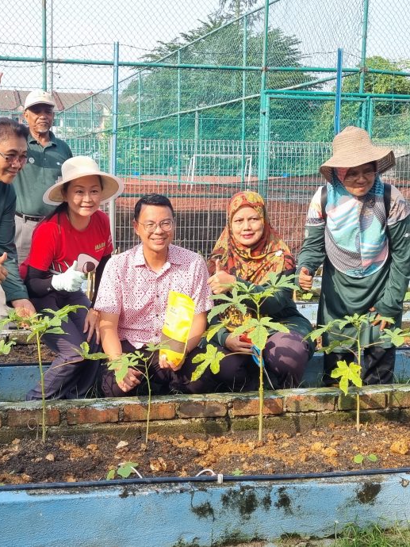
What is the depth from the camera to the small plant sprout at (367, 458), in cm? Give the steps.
Opposite edges: (352, 458), (377, 459)
True span across the line of sight ≈ 10.7 cm
Span in the image = √((377 − 352)² + (459 − 458)²) = 25 px
Focal length ≈ 700 px
Distance = focal length × true span / span in the image = 700 × 10.7 / 25 = 299.6 cm
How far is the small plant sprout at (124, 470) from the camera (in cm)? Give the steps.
Opposite edges: (105, 477), (142, 475)
True span across the line of sight ≈ 14.3 cm
Span in the image = √((142 − 105)² + (477 − 475)²) = 37 px
Distance = focal length × true span / span in the image = 700 × 14.3 / 37 = 270.5 cm
